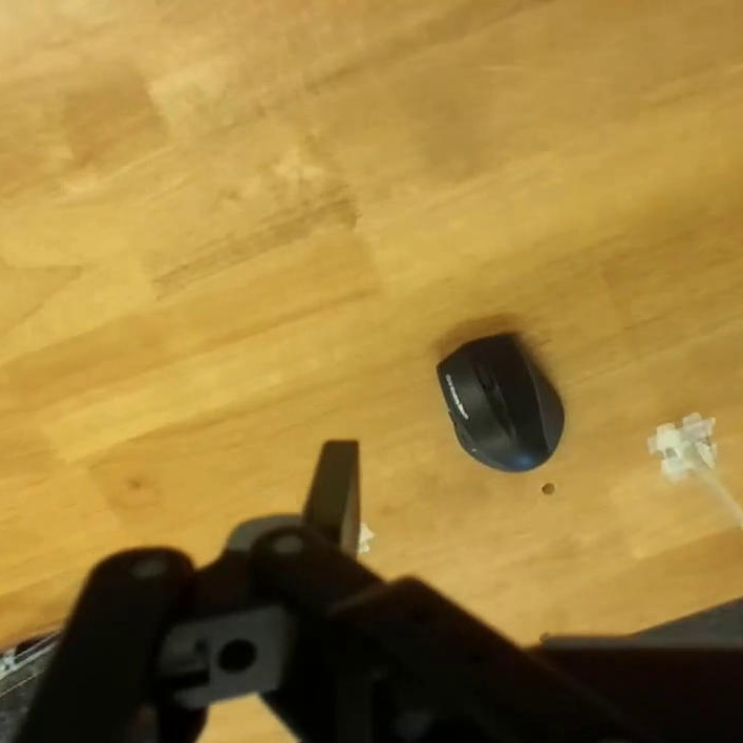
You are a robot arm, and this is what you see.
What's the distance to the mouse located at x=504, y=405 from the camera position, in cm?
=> 48.3 cm
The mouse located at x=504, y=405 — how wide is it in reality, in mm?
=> 69 mm
